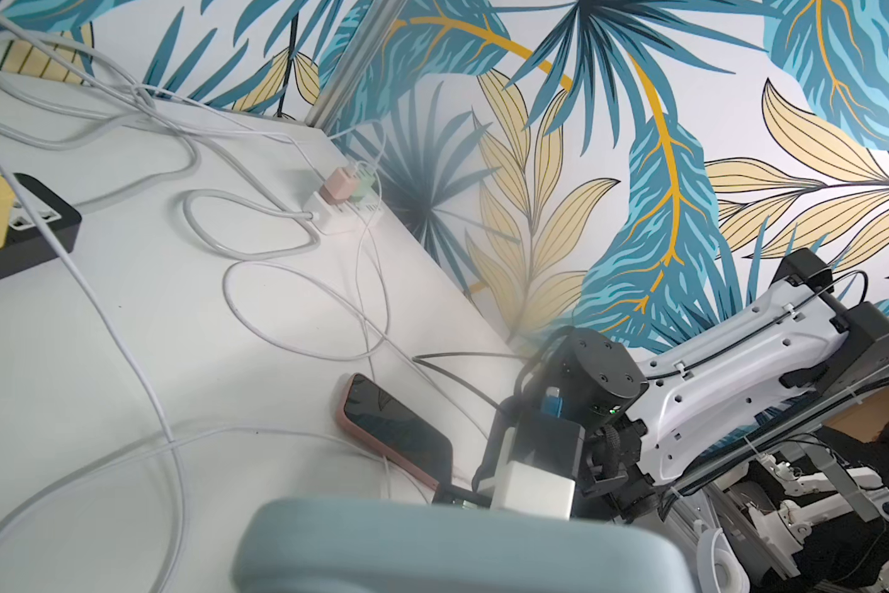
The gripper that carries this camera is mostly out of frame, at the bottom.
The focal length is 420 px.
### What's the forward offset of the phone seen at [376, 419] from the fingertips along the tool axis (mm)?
It's 309 millimeters.

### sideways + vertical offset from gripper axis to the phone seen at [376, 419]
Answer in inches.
Move the gripper 3.3 inches left and 7.0 inches down.

